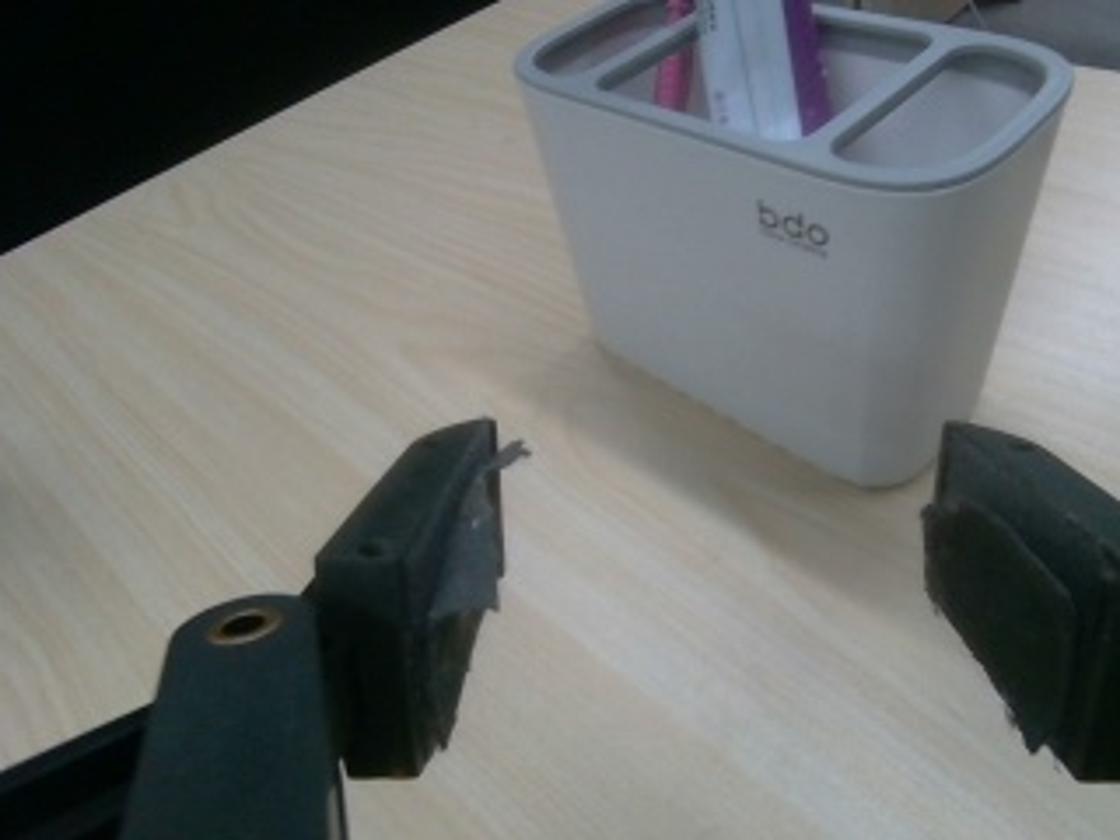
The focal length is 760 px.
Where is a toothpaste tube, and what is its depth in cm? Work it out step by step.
Location: (768, 85)
Edge pixels: (705, 70), (820, 70)
Apparent size = 820 - 705 = 115 px
Real size ≈ 3.4 cm
Distance = focal length × real size / apparent size = 760 × 3.4 / 115 = 22.5 cm
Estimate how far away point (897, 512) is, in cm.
23.5
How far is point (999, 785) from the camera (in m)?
0.181
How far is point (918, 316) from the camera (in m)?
0.185
